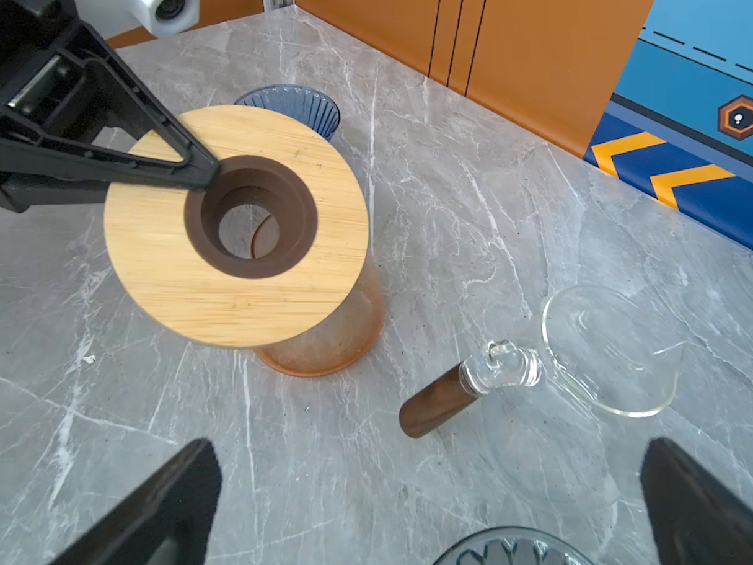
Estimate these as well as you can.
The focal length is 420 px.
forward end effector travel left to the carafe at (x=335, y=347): 0.185 metres
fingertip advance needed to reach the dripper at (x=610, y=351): 0.208 metres
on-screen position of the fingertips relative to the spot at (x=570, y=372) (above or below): below
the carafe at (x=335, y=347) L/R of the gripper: left
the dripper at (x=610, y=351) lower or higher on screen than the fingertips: higher
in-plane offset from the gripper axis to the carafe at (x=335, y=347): 0.075 metres to the left and 0.138 metres down
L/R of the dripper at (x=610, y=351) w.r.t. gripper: right
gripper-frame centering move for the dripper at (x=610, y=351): 0.151 metres to the right and 0.166 metres down
